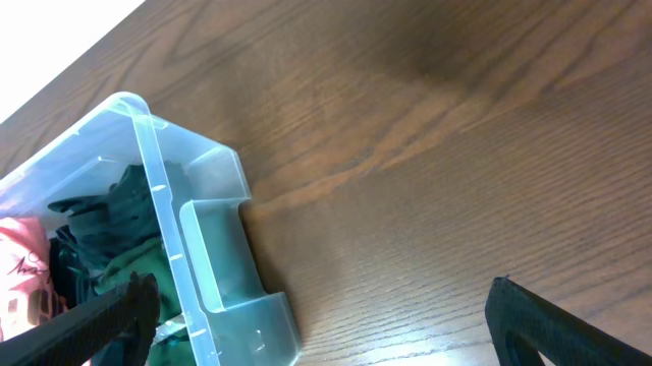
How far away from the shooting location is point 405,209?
29.4 cm

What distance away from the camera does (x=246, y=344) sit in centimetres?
24.0

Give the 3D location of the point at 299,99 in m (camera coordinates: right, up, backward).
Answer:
(-0.025, 0.086, -0.343)

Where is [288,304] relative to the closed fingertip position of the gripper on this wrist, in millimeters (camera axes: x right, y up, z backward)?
(-34, -88, -236)

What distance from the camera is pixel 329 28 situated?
0.335 m

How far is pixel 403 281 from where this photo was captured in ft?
0.952

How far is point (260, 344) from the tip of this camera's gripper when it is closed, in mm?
194

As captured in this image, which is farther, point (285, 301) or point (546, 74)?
point (285, 301)

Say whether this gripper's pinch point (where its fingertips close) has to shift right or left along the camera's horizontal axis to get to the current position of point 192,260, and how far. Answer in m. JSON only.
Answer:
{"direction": "left", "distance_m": 0.087}

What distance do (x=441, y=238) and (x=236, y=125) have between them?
0.244 metres

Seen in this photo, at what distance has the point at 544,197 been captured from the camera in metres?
0.254

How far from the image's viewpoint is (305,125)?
13.32 inches

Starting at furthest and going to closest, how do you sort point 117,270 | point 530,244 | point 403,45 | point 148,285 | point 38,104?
1. point 38,104
2. point 117,270
3. point 403,45
4. point 530,244
5. point 148,285

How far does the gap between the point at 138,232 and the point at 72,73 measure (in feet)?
1.027

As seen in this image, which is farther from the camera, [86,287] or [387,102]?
[86,287]

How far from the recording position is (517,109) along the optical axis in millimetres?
265

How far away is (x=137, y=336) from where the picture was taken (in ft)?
0.276

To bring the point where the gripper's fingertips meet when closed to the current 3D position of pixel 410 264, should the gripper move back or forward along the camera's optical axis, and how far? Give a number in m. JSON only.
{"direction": "forward", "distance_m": 0.194}

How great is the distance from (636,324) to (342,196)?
23.4cm

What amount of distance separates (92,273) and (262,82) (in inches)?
10.92

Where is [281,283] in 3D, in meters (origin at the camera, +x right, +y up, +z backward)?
(-0.042, -0.103, -0.336)

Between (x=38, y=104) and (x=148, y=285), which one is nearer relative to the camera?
(x=148, y=285)

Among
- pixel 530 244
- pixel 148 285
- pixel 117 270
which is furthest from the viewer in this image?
pixel 117 270

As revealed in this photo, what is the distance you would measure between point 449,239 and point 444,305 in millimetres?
56

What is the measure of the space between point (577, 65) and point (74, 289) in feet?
1.702

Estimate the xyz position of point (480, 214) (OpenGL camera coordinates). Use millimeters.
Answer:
(129, -27, -271)

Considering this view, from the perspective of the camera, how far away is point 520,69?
266 millimetres
